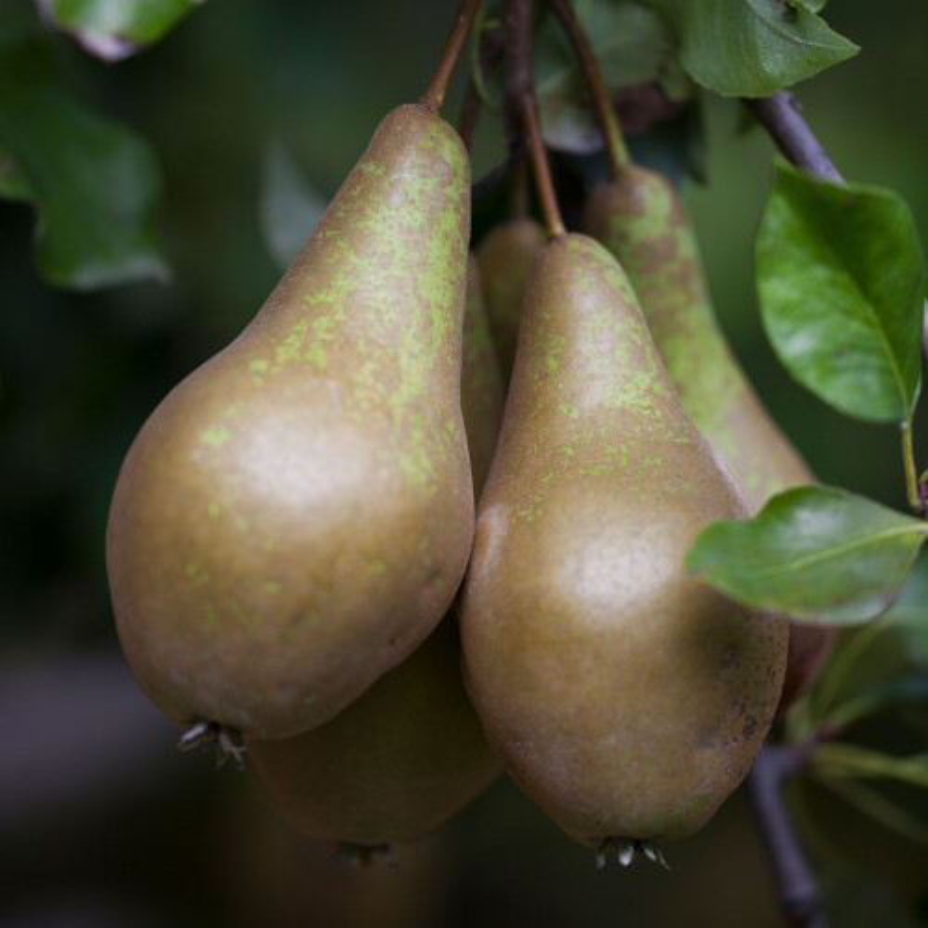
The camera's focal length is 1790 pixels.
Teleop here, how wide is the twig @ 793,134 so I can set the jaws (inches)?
0.3 in.
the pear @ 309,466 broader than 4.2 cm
Yes.
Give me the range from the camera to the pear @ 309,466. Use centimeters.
28.4 cm.
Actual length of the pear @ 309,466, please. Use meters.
0.104 m.
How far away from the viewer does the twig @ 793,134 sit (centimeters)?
33.8 cm.
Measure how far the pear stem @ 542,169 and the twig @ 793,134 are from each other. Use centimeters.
4.8 cm.
